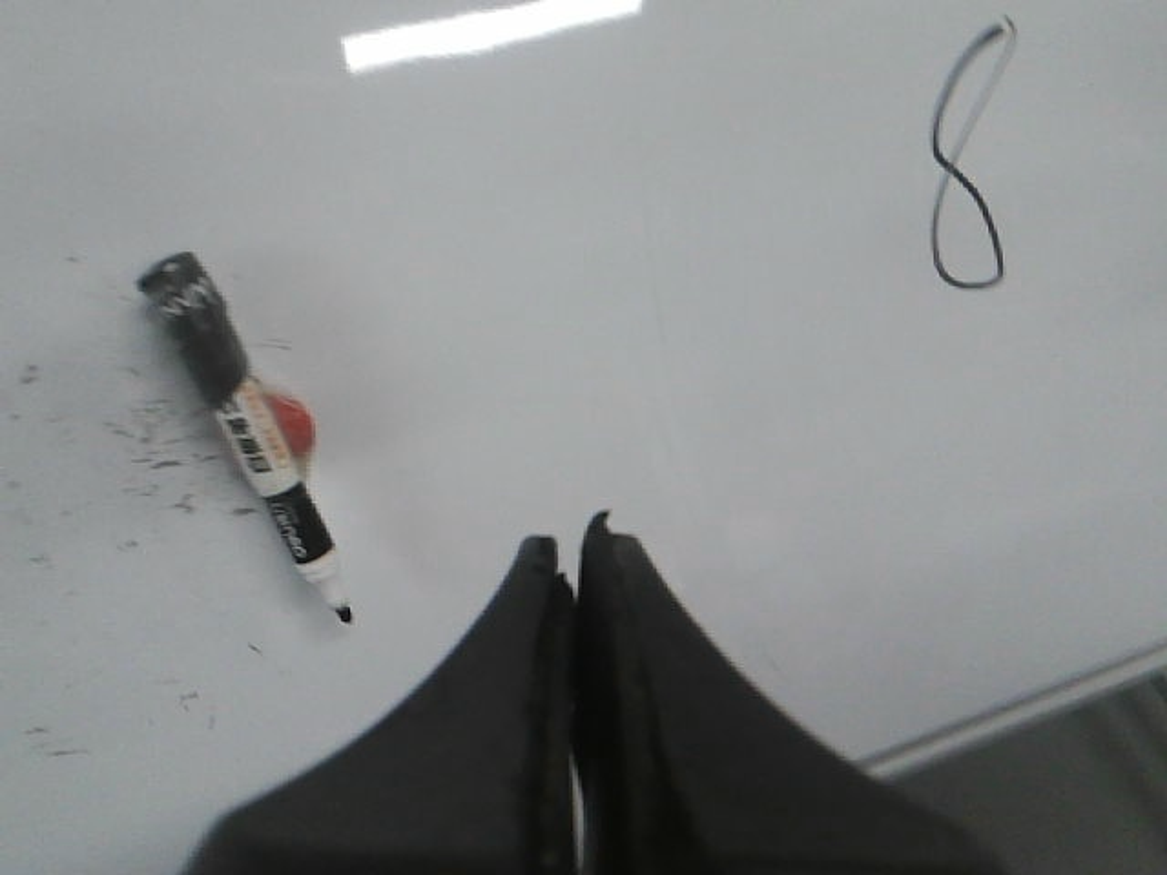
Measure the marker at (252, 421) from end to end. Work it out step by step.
True span ≈ 12.1 cm
Endpoints: (163, 262), (338, 575)
Apparent span = √((338 - 163)² + (575 - 262)²) = 359 px
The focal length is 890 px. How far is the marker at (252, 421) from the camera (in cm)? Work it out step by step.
Depth = focal length × true span / apparent span = 890 × 12.1 / 359 = 30.0 cm
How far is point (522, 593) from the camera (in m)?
0.108
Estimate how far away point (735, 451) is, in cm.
37.9
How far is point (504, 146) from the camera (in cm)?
31.4
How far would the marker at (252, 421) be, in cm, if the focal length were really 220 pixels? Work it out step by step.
Depth = focal length × true span / apparent span = 220 × 12.1 / 359 = 7.4 cm
